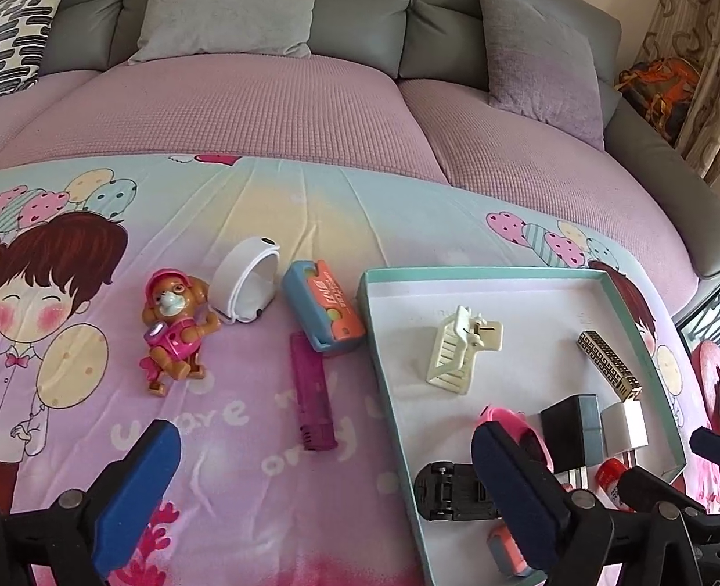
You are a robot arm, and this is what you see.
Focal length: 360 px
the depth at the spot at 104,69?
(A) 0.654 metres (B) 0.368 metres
A
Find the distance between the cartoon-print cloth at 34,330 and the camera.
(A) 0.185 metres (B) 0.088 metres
A
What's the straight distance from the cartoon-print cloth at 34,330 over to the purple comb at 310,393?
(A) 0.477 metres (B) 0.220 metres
B
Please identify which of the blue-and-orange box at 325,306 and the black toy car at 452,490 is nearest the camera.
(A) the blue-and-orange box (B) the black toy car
B
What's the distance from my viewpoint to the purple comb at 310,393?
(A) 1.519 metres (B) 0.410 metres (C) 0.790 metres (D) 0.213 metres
D
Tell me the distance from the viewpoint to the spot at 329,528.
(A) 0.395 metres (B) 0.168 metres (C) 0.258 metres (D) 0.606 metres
B
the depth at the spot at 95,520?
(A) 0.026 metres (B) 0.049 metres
B
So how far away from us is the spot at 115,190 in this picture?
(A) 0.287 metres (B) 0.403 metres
A
